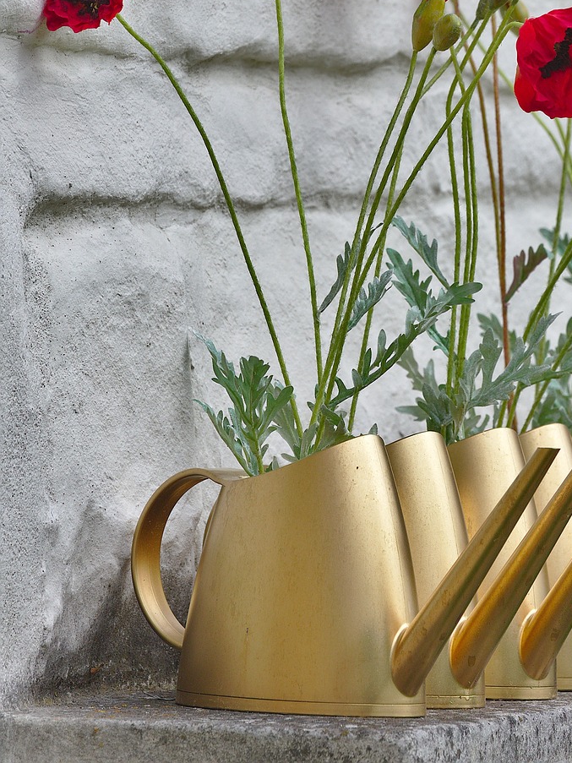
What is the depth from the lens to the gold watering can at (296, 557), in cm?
245.8
